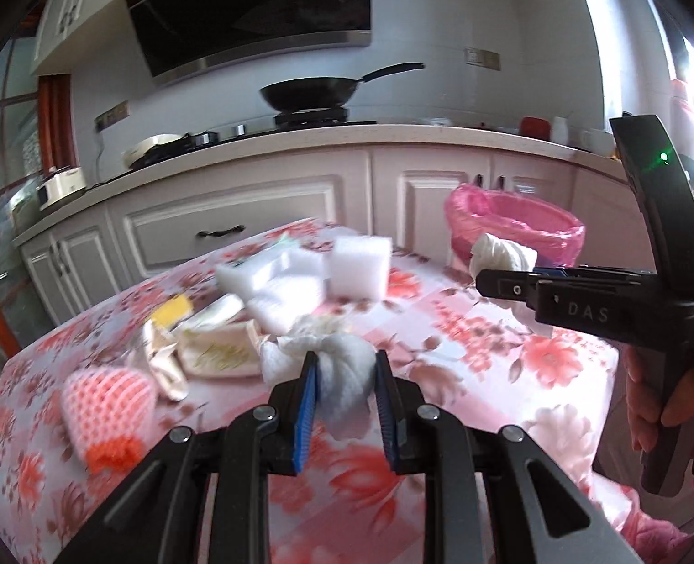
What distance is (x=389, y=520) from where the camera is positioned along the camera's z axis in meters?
0.124

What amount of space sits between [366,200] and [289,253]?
343mm

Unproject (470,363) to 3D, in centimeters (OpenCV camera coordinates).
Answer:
(11.3, 7.3, 23.1)

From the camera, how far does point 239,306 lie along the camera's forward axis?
0.960ft

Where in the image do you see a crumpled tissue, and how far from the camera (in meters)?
[343,379], 0.106 meters

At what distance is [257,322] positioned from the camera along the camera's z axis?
283 millimetres

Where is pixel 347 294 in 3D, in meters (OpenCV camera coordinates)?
(0.001, 0.015, 0.327)

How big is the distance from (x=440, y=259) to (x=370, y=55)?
86.6cm

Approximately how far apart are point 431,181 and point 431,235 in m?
0.135

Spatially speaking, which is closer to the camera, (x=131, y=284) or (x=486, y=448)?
(x=486, y=448)

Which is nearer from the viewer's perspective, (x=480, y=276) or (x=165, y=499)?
(x=165, y=499)

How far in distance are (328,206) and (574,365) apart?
0.551 meters

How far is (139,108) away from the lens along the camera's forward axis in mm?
847

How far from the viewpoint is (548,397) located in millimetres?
182

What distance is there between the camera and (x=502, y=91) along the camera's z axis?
35.23 inches

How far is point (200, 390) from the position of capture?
0.712 ft

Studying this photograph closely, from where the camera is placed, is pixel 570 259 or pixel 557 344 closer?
pixel 557 344

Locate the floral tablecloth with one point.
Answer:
(507, 355)

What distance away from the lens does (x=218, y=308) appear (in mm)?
281
